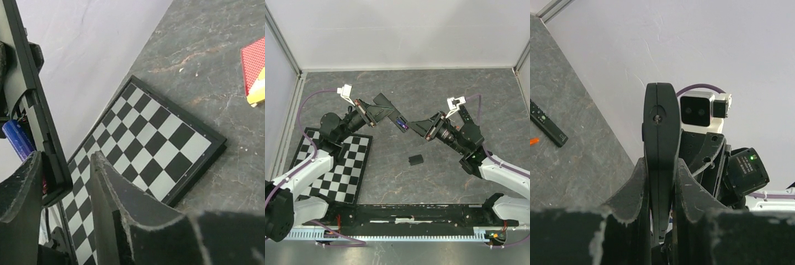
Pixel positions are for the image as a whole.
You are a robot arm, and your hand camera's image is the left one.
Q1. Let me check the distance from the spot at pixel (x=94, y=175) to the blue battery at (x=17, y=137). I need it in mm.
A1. about 61 mm

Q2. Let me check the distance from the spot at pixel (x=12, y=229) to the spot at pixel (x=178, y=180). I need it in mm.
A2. about 377 mm

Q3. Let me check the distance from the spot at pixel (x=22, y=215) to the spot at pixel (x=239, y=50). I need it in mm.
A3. about 482 mm

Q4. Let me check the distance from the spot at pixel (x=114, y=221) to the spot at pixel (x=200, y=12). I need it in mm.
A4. about 623 mm

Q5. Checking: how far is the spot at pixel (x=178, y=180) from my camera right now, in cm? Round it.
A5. about 43 cm

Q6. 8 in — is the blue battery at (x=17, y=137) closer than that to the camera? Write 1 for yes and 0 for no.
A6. 1

